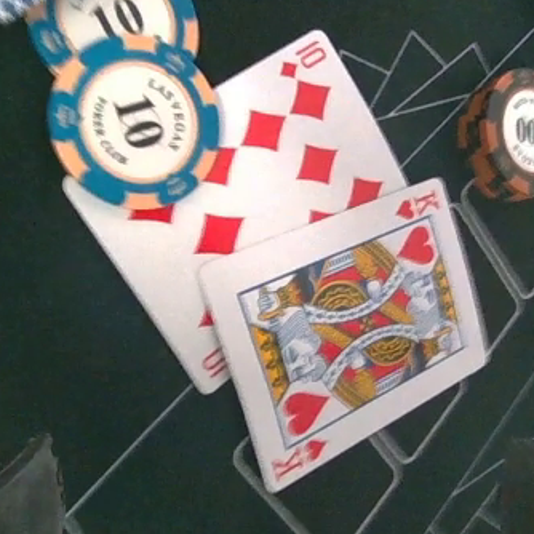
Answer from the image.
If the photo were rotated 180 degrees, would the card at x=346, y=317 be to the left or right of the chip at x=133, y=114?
left
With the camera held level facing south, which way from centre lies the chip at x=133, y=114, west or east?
east
